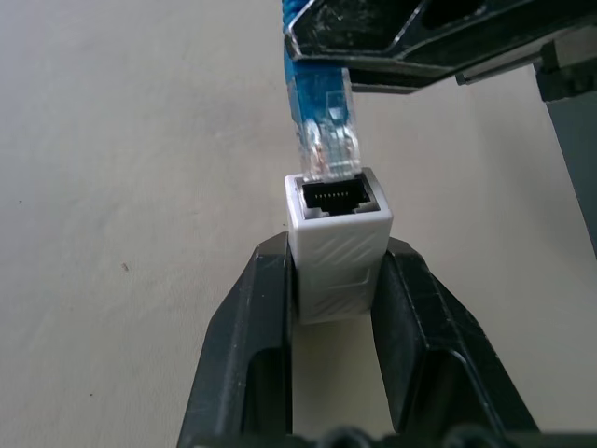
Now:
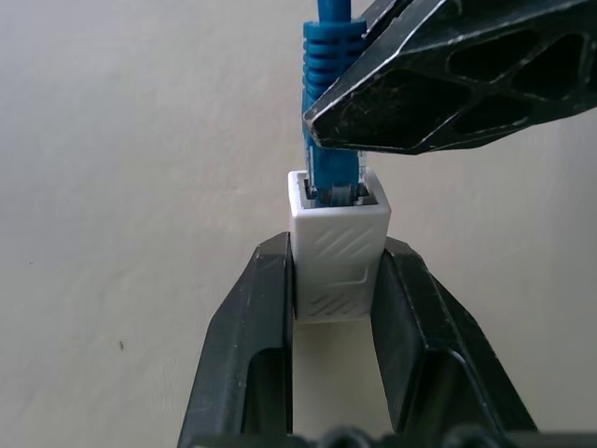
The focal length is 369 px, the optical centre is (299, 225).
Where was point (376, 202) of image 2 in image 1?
moved
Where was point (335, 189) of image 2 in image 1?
moved
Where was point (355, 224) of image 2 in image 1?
moved
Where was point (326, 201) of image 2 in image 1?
moved
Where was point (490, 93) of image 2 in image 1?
out of view
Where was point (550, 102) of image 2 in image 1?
out of view
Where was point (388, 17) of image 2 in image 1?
out of view
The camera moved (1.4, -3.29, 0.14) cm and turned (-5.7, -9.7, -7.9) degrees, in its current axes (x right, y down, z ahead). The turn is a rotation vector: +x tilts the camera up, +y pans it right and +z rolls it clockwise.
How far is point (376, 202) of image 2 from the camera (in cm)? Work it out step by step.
Match in image 1: it moved, so can't triangulate
Depth by eye ≈ 7.8 cm
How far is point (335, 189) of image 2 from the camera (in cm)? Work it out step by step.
Match in image 1: it moved, so can't triangulate
Depth by eye ≈ 7.6 cm
